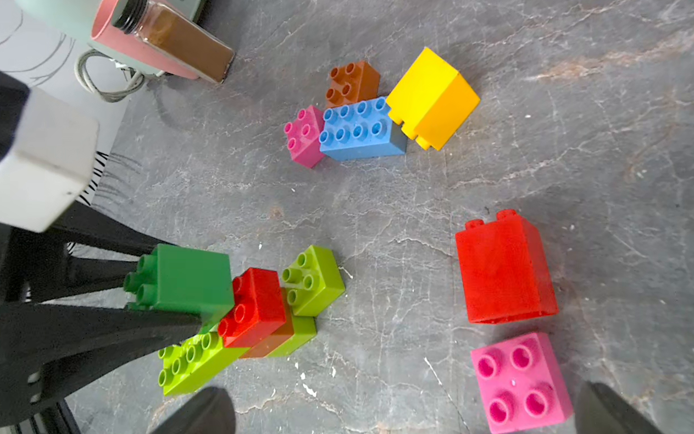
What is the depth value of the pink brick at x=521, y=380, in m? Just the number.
0.149
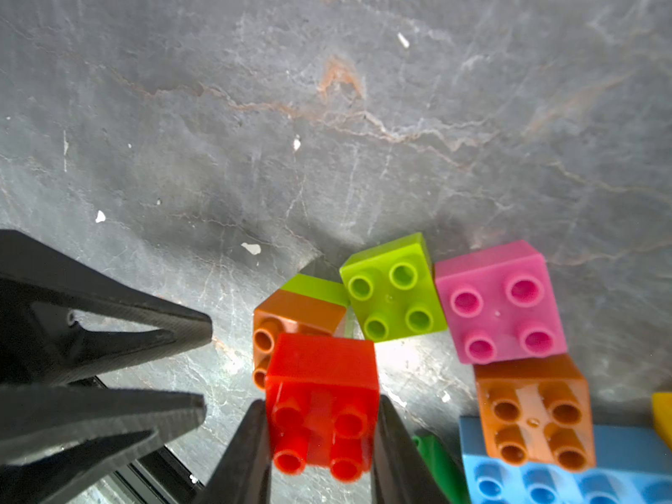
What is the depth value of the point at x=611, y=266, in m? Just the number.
0.101
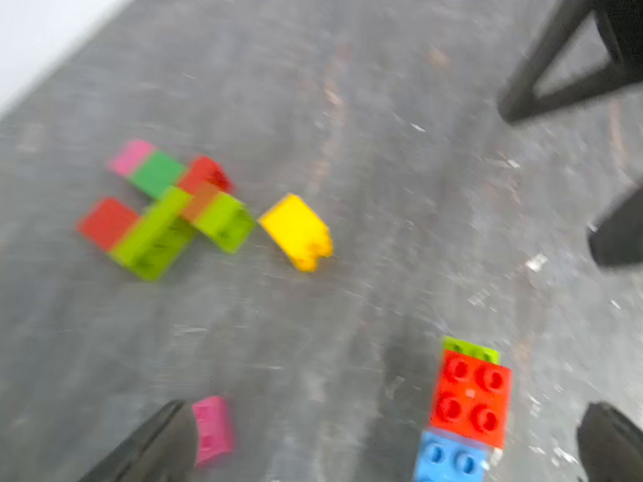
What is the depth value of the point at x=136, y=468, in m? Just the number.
0.086
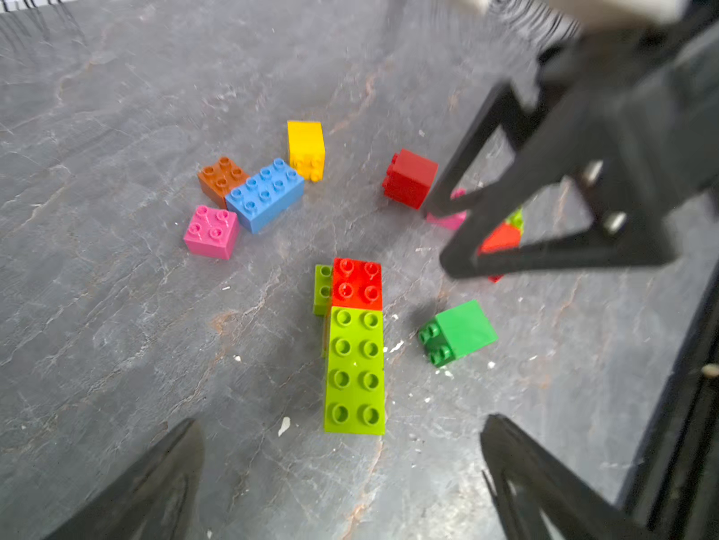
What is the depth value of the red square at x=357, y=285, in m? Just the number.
0.192
